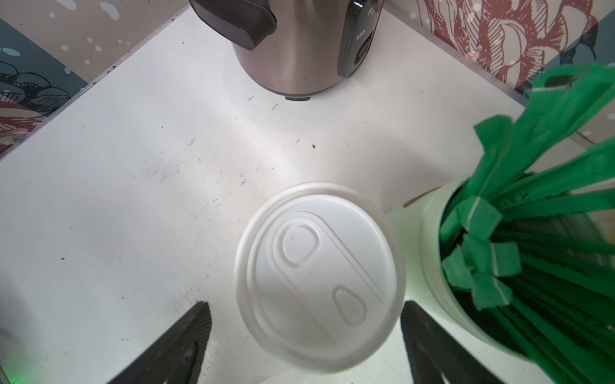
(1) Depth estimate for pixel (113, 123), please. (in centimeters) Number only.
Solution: 32.4
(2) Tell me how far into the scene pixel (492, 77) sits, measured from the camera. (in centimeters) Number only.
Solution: 35.7
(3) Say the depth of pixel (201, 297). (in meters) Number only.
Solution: 0.268
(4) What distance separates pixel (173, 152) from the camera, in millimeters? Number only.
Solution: 312
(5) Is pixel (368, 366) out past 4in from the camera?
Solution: Yep.
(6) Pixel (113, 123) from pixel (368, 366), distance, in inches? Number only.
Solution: 18.4
